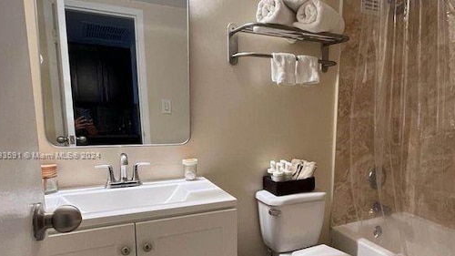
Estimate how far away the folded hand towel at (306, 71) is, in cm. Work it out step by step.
Edge pixels: (307, 55), (307, 84)
Actual size ≈ 16.2 cm
Size in the image = 84 - 55 = 29 px
Focal length ≈ 300 px
Depth = focal length · actual size / size in the image = 300 · 16.2 / 29 = 167.6 cm
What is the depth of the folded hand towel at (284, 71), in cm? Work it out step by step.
Edge pixels: (283, 53), (283, 85)
Actual size ≈ 17.3 cm
Size in the image = 85 - 53 = 32 px
Depth = focal length · actual size / size in the image = 300 · 17.3 / 32 = 162.2 cm
